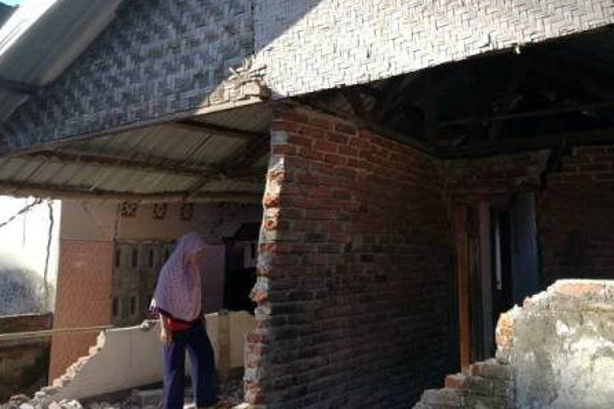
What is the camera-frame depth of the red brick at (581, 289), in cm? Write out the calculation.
Edges: (553, 285), (603, 285)
Real size across the line of sight ≈ 21.7 cm
Size in the image = 603 - 553 = 50 px
Focal length ≈ 640 px
Depth = focal length × real size / size in the image = 640 × 21.7 / 50 = 277.8 cm
